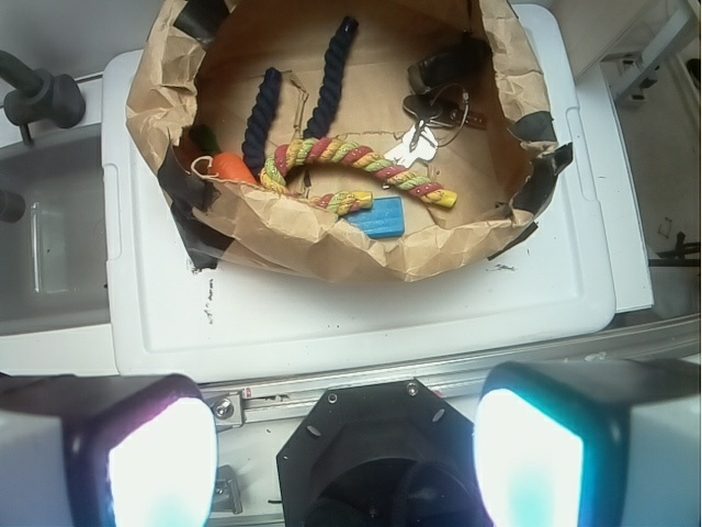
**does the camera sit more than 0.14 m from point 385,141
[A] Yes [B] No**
A

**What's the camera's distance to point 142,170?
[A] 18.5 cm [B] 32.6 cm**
B

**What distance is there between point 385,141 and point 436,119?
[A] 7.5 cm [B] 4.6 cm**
B

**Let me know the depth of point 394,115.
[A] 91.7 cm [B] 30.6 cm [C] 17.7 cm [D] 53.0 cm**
B

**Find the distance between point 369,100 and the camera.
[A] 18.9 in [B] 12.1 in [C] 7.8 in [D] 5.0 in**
B

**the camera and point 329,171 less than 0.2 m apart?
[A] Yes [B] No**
B

